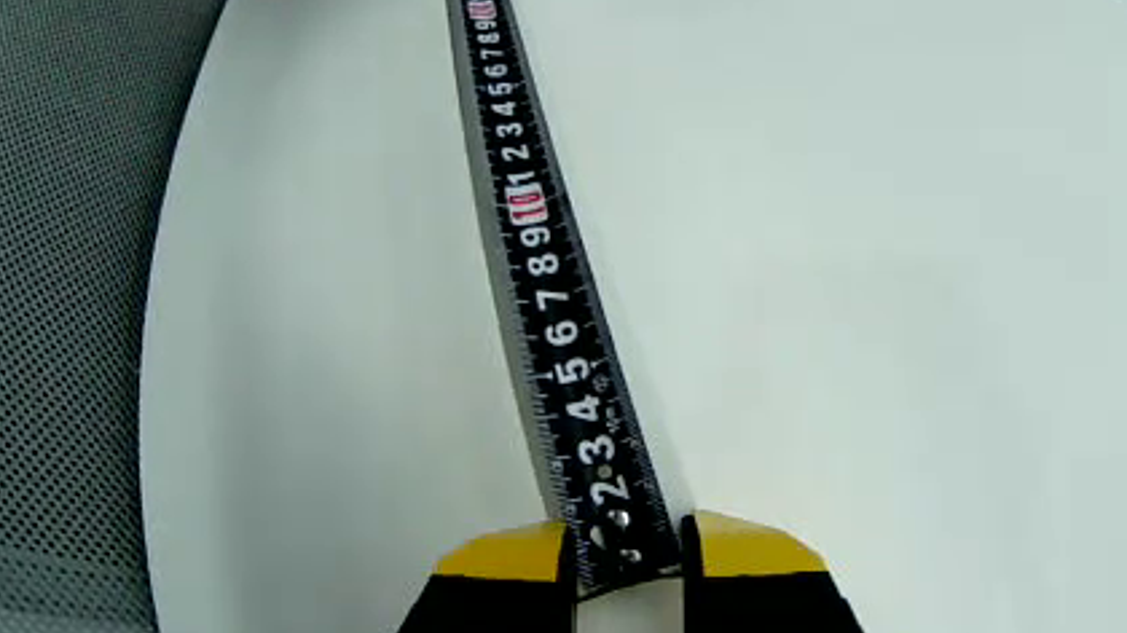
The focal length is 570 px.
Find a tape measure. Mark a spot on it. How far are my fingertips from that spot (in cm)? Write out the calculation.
Where the fingertips would meet: at (631, 516), depth ~ 12.5 cm
Tape measure: at (578, 411), depth ~ 12.9 cm
Ahead = object depth - fingertip depth = 12.9 - 12.5 = 0.4 cm
Right of the fingertips ~ -1.3 cm
Down from the fingertips ~ -2.6 cm
Distance = sqrt(ahead**2 + right**2 + down**2) = sqrt(0.4**2 + (-1.3)**2 + (-2.6)**2) = 2.9 cm
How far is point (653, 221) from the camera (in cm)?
17.1
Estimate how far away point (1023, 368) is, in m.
0.140
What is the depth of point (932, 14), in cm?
21.9
